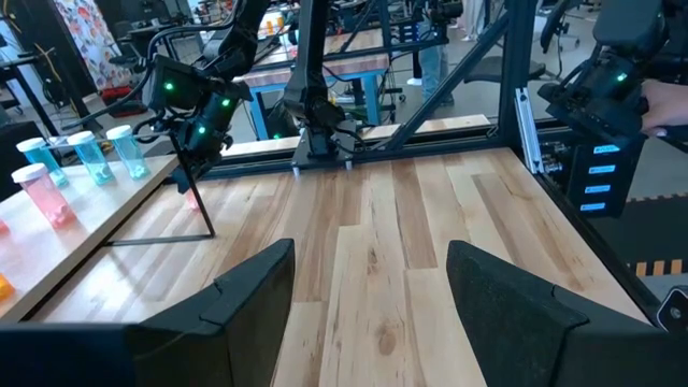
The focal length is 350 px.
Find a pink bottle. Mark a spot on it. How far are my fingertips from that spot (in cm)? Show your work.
Where the fingertips would meet: pixel (378, 257), depth ≈ 11.0 cm
Pink bottle: pixel (32, 177), depth ≈ 33.6 cm
Ahead = object depth - fingertip depth = 33.6 - 11.0 = 22.6 cm
Right of the fingertips ≈ -31.6 cm
Down from the fingertips ≈ -3.7 cm
Total distance = sqrt(ahead^2 + right^2 + down^2) = sqrt(22.6^2 + (-31.6)^2 + (-3.7)^2) = 39.0 cm
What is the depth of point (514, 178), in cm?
56.8
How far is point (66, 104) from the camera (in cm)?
390.9
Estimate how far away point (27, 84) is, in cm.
342.1
